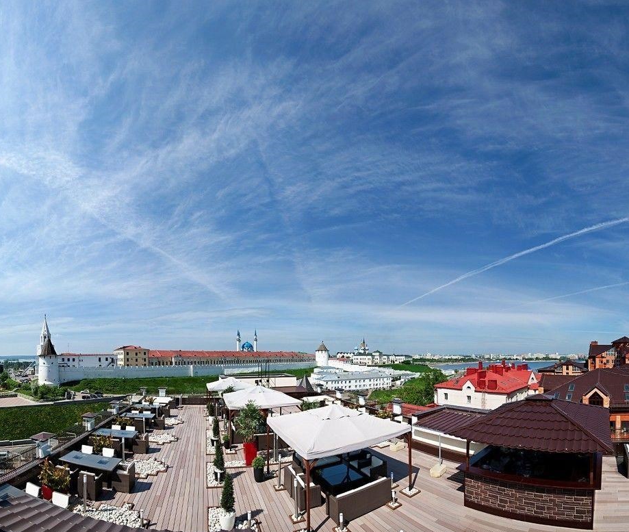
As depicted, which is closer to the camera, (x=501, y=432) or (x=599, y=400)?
(x=501, y=432)

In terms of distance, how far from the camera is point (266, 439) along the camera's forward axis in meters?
12.4

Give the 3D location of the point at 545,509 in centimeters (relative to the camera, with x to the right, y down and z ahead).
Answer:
(466, 494, 731)

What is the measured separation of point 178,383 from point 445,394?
4744 centimetres

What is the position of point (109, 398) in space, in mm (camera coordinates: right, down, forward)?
(-25844, 16964, 44225)

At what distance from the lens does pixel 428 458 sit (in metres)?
11.6

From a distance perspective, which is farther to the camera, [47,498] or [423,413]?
[423,413]

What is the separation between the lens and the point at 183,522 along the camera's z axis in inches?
288

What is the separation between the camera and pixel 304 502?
315 inches

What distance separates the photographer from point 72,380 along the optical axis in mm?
64474

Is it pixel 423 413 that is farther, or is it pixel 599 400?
pixel 599 400

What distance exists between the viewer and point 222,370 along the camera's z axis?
7849 cm

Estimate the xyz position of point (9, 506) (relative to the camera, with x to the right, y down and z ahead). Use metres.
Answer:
(-4.09, 3.24, 4.66)

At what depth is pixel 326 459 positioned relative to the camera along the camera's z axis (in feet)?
32.2

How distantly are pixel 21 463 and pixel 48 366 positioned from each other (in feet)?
220

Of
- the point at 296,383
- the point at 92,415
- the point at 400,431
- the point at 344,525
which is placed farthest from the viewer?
the point at 296,383

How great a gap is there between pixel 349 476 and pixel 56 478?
6.70m

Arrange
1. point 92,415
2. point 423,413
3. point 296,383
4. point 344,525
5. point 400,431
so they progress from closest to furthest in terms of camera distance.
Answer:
point 344,525 → point 400,431 → point 423,413 → point 92,415 → point 296,383

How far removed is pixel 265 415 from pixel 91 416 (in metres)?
7.74

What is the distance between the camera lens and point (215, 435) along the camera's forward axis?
14.0 m

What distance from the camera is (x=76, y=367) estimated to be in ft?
218

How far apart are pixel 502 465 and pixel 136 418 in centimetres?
1393

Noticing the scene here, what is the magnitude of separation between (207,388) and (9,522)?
52.4 feet
